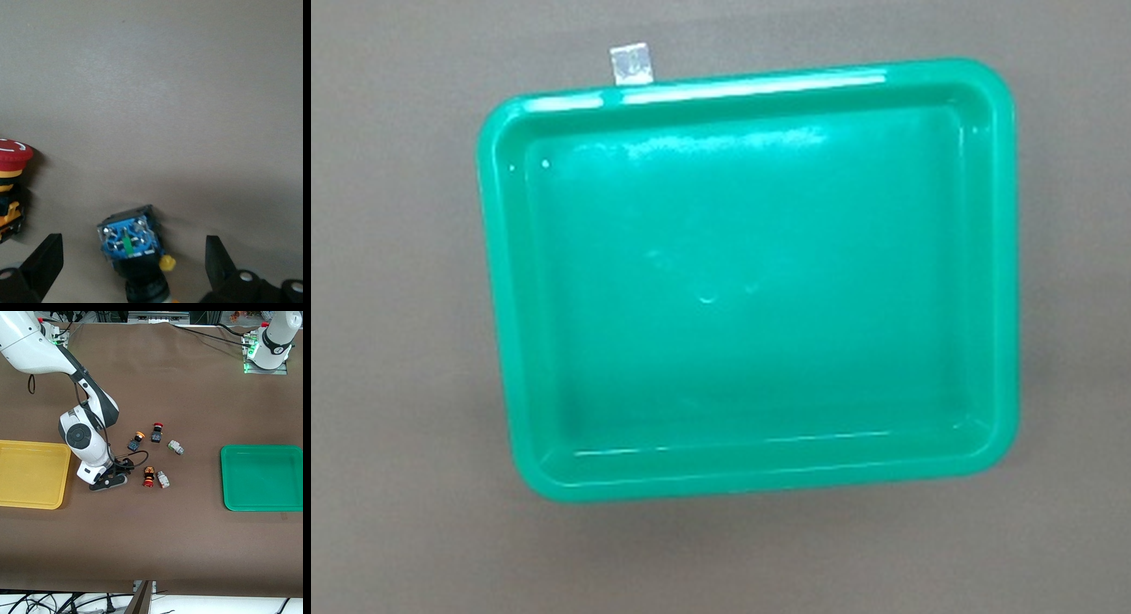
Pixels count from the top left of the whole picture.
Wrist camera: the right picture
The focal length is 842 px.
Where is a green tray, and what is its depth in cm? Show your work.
Pixel: (754, 274)
Edges: (491, 279), (1016, 252)
Size in pixels = sqrt((1016 - 491)^2 + (279 - 252)^2) = 526 px
Real size ≈ 33.3 cm
Distance from the camera = focal length * real size / size in pixels = 842 * 33.3 / 526 = 53.3 cm
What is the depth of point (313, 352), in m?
0.581
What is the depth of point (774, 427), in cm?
57.9
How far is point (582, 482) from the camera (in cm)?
55.6
